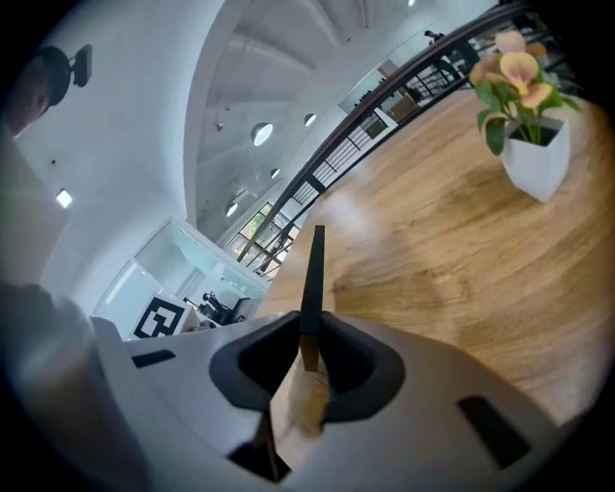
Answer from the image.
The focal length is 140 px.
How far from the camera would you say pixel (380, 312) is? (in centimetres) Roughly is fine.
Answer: That's 15 cm.
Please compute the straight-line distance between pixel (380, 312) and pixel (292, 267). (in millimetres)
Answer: About 362 mm, straight-line.
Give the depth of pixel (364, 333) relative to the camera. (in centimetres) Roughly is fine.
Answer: Pixel (364, 333) sits about 7 cm away.
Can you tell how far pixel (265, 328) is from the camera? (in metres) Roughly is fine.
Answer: About 0.08 m.
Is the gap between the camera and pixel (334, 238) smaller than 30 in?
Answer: yes
